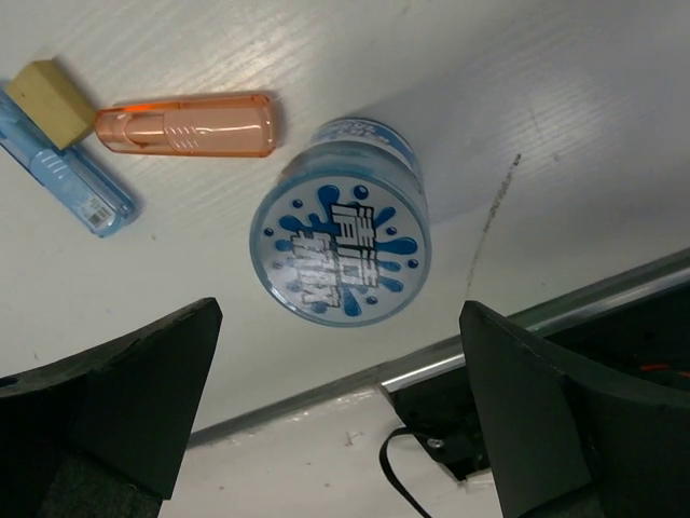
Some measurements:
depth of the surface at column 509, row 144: 19.1 cm
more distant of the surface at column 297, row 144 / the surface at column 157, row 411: the surface at column 297, row 144
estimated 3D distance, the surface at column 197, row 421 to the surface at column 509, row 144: 27.9 cm
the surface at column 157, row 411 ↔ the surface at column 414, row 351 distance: 17.6 cm
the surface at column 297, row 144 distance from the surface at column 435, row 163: 6.5 cm
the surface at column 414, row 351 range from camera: 25.8 cm
